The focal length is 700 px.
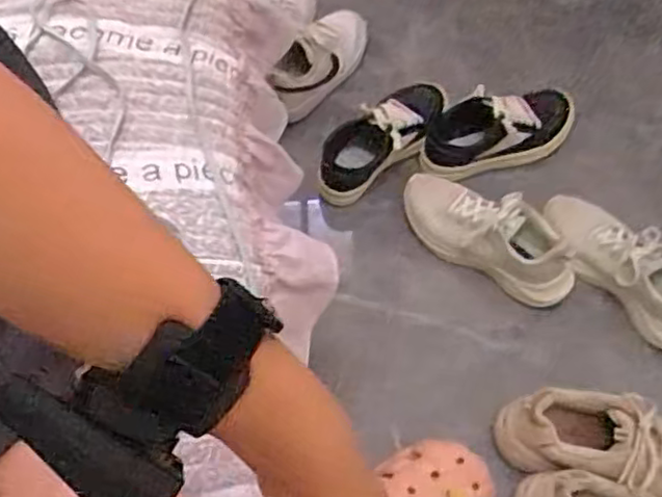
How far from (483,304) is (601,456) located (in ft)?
0.825

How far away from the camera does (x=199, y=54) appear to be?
566 mm

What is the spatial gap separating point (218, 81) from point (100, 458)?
1.243 ft

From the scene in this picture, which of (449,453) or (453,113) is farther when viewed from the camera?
(453,113)

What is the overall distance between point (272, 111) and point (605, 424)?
19.65 inches

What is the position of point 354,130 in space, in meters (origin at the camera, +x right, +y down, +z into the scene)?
(0.034, -0.169, 1.001)

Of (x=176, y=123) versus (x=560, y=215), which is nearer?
(x=176, y=123)

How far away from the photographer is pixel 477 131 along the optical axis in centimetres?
103.8

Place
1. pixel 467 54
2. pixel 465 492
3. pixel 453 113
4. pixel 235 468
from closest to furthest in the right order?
1. pixel 235 468
2. pixel 465 492
3. pixel 453 113
4. pixel 467 54

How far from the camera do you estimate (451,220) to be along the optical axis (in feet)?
3.140

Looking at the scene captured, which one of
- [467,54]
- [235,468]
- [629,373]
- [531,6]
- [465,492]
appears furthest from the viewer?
[531,6]

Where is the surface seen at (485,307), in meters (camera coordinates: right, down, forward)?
(0.205, 0.078, 0.924)

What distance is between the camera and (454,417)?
32.55 inches

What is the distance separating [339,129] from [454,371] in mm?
380

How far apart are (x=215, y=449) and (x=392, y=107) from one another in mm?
738

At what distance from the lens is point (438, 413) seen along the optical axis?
833 mm

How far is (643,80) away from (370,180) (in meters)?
0.591

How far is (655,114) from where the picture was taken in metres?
1.172

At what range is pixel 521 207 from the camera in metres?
0.906

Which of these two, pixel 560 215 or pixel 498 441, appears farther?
pixel 560 215

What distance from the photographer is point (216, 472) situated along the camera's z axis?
40.2 centimetres

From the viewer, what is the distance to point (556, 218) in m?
0.969

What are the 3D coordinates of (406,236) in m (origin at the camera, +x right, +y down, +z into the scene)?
(0.107, -0.017, 0.989)
